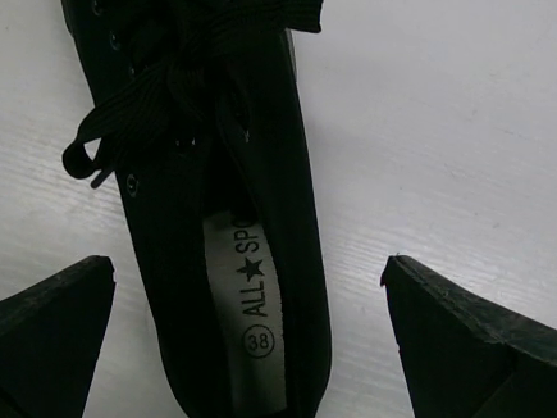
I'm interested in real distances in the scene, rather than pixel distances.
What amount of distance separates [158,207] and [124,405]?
89 mm

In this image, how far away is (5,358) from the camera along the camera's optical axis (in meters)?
0.089

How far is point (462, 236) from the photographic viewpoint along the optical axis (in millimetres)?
224

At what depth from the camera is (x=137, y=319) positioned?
8.12 inches

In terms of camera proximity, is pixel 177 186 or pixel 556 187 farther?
pixel 556 187

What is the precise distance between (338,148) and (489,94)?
7.7 centimetres

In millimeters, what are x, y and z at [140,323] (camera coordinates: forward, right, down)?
(206, -57, 48)

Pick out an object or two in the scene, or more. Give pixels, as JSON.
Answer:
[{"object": "black shoe", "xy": [201, 154]}]

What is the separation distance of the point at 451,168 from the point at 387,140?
0.104 ft

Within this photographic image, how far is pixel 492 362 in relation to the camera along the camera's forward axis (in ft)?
0.269

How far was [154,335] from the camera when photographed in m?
0.206

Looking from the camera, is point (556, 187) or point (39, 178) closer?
point (39, 178)

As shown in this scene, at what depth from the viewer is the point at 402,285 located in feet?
0.444

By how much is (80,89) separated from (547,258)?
0.726ft

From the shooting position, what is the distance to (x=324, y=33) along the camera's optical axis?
9.13 inches

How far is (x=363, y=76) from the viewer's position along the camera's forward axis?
231 millimetres

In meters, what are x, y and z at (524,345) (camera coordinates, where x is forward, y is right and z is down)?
(0.082, 0.040, 0.022)

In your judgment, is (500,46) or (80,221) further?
(500,46)
